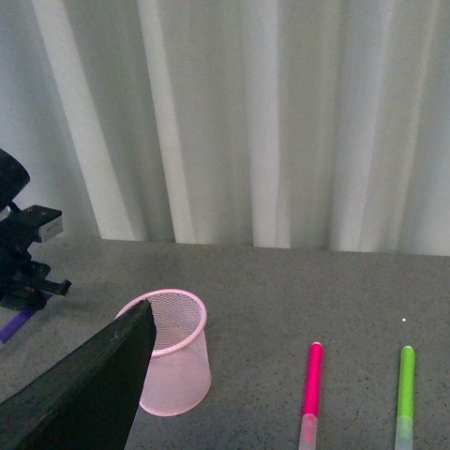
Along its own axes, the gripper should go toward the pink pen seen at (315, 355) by 43 mm to the right and 275 mm down.
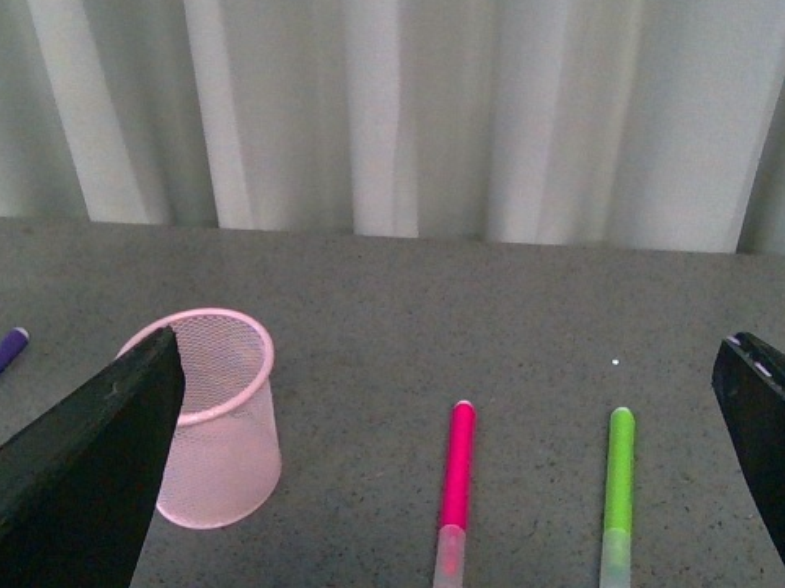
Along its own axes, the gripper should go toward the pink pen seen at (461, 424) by 43 mm to the right and 276 mm down.
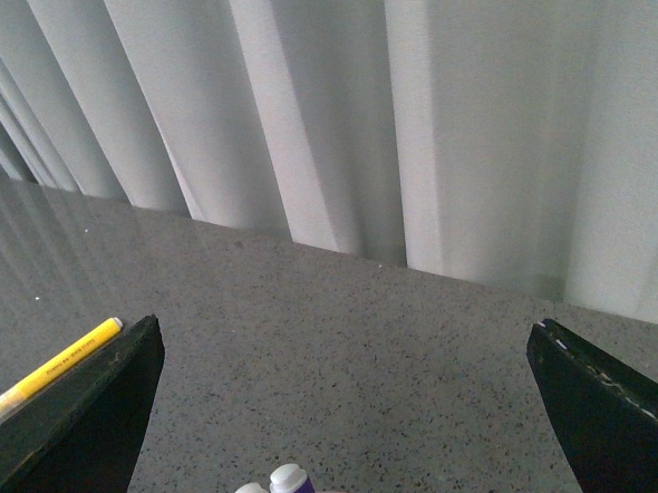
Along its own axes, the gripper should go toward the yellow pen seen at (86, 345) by 206 mm to the left and 224 mm down.
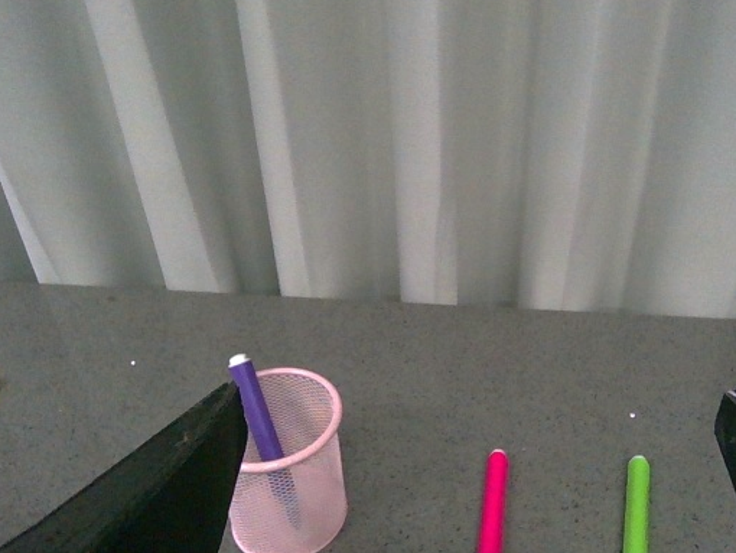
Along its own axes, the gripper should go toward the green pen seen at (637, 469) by 150 mm to the right and 271 mm down.
